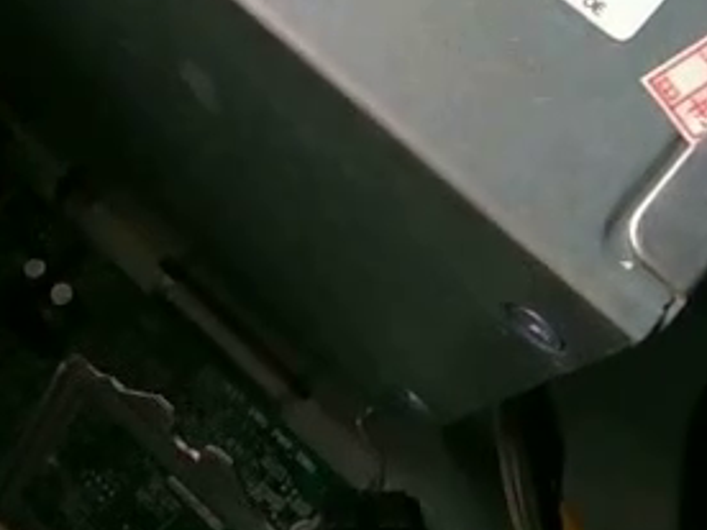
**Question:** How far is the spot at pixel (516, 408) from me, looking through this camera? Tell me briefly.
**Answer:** Looks like 20.4 cm.

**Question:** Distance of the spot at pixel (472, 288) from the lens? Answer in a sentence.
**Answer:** That's 9.4 cm.

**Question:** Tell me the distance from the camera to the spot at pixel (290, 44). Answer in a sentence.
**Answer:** The camera is 8.1 cm from the spot at pixel (290, 44).

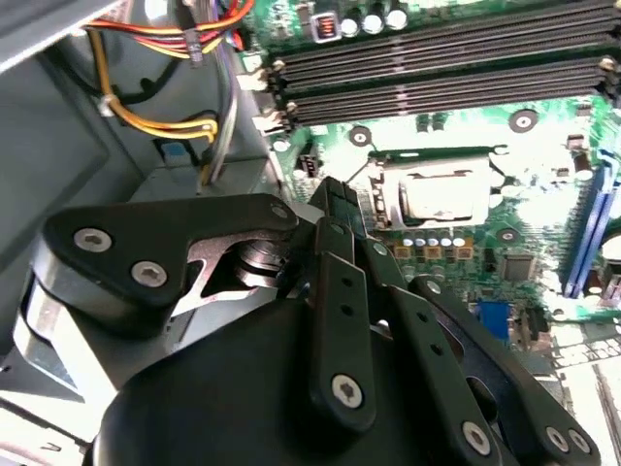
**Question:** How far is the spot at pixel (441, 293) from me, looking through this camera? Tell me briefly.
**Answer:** Looks like 12.2 cm.

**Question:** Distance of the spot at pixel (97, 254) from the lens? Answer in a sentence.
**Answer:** That's 7.2 cm.

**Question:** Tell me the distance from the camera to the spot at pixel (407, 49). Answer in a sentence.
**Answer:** The camera is 15.6 cm from the spot at pixel (407, 49).

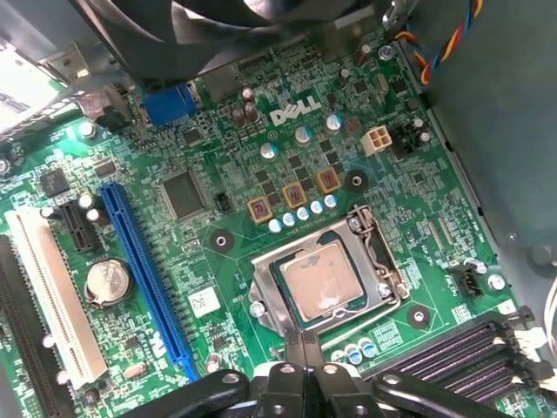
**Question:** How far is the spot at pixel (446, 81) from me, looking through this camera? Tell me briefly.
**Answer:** Looks like 17.1 cm.

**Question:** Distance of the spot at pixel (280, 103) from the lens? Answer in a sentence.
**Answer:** That's 17.9 cm.

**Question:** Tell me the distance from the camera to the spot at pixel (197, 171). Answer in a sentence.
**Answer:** The camera is 17.5 cm from the spot at pixel (197, 171).

